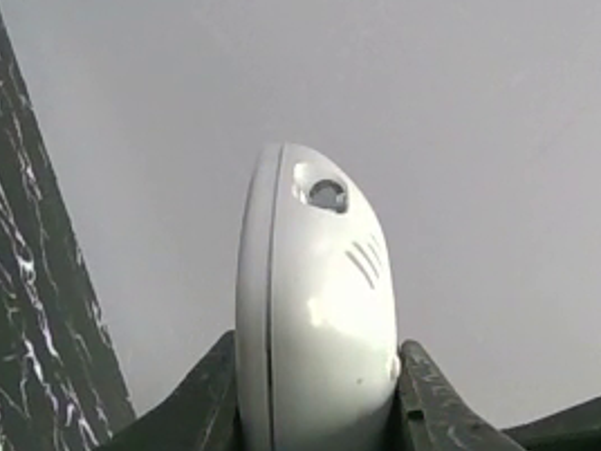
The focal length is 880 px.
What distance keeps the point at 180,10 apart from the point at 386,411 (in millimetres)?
694

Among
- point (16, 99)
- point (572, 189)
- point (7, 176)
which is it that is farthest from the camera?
point (572, 189)

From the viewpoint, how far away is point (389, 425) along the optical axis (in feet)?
0.372

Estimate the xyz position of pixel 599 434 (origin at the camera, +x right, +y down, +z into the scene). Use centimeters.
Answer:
(7.3, 5.1, 20.9)

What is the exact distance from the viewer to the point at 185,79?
2.520 feet

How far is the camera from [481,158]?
76.2 centimetres

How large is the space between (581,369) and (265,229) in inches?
28.68

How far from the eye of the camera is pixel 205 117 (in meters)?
0.770

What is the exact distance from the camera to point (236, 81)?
2.514ft

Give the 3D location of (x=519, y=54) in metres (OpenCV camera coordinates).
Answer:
(0.190, -0.147, 0.753)

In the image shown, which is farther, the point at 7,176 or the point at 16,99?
the point at 16,99

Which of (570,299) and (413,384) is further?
(570,299)

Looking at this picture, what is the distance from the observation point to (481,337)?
2.550ft

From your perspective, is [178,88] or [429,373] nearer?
[429,373]

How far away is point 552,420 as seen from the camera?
214 mm

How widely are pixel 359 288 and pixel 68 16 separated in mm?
718

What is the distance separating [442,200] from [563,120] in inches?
4.97

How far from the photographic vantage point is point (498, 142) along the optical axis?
76.0 cm

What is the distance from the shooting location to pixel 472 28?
2.470 feet

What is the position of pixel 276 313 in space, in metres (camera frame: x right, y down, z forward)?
(-0.003, 0.010, 0.101)

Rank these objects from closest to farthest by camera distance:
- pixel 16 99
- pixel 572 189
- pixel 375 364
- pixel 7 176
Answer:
pixel 375 364
pixel 7 176
pixel 16 99
pixel 572 189

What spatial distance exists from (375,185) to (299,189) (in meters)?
0.660

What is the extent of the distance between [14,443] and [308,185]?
1.510ft
